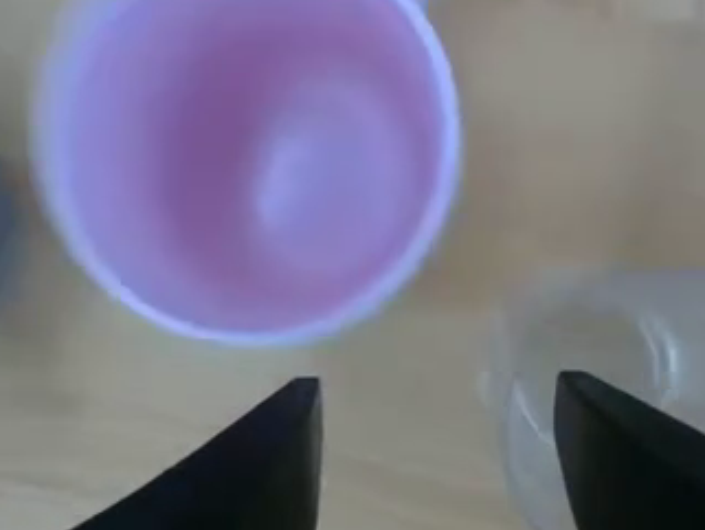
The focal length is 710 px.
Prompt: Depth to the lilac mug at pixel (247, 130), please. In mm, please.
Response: The camera's distance to the lilac mug at pixel (247, 130) comes out to 224 millimetres.

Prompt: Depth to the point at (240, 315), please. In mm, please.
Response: The camera's distance to the point at (240, 315) comes out to 161 millimetres.

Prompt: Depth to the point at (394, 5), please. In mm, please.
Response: The camera's distance to the point at (394, 5) comes out to 151 millimetres.

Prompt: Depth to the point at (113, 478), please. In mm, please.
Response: The camera's distance to the point at (113, 478) comes out to 245 millimetres.

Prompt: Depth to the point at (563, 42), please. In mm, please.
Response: The camera's distance to the point at (563, 42) comes out to 229 millimetres.

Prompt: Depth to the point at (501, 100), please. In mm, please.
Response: The camera's distance to the point at (501, 100) comes out to 231 millimetres.

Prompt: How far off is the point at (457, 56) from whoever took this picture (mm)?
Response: The camera sees the point at (457, 56) at a depth of 231 millimetres.

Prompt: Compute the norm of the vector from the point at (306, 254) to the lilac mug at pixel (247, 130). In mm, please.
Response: The real-world distance between the point at (306, 254) and the lilac mug at pixel (247, 130) is approximately 43 millimetres.

